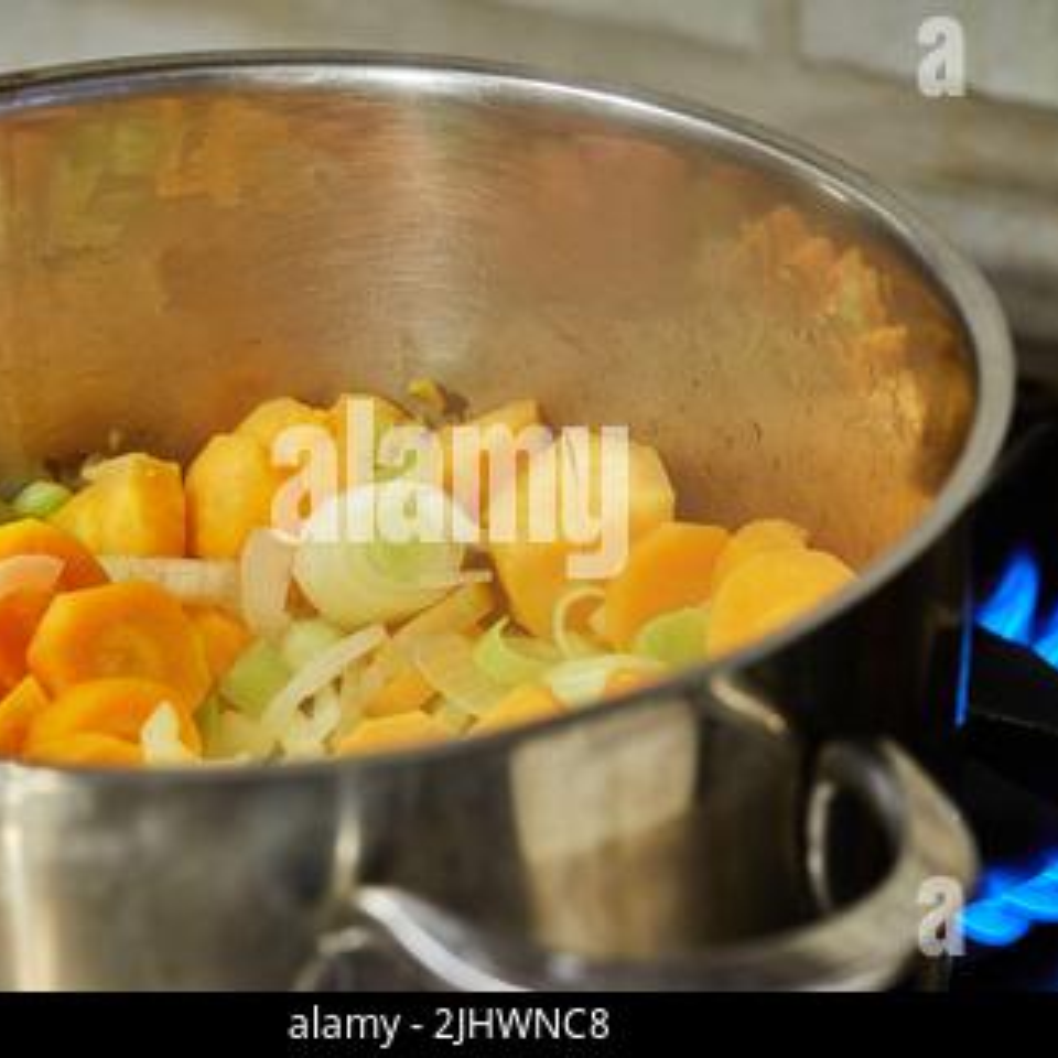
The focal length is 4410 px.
Seen from the camera, which is farther off, the pot handle at (772, 960) or the sliced carrot at (120, 643)? Tell me briefly.

Farther: the sliced carrot

How far away from the viewer does the onion slice at (180, 576) sit? Tell me briefly.

About 844 millimetres from the camera.

Say how far the sliced onion at (381, 553) is from the sliced carrot at (120, 643). Tell me briefly.

roughly 62 millimetres

What's the distance from my viewpoint to the point at (262, 371)? Tell me briefly.

Depth: 880 millimetres.

